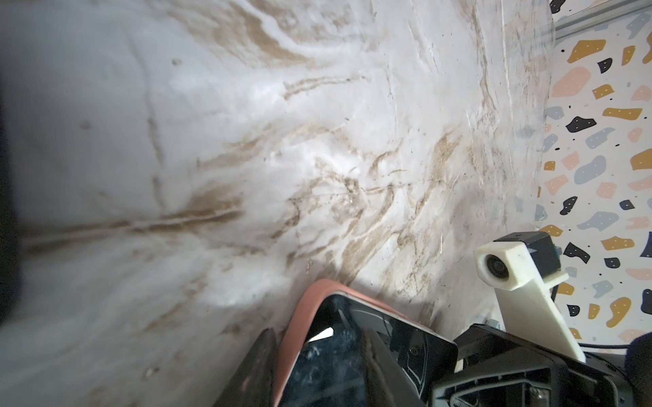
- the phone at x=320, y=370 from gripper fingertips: 1.5 centimetres.
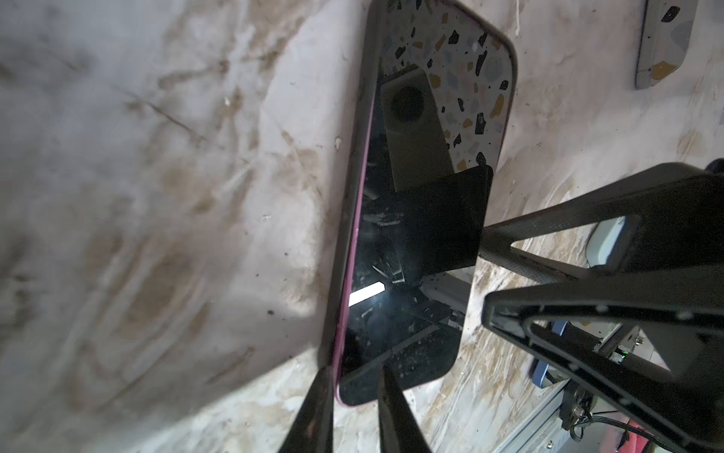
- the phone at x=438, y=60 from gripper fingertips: 11.9 centimetres.
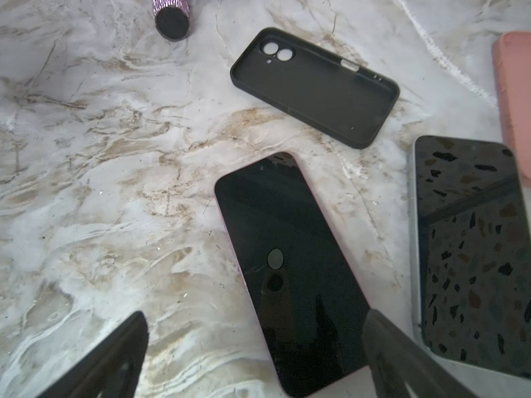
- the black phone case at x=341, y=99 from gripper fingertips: 19.5 centimetres.
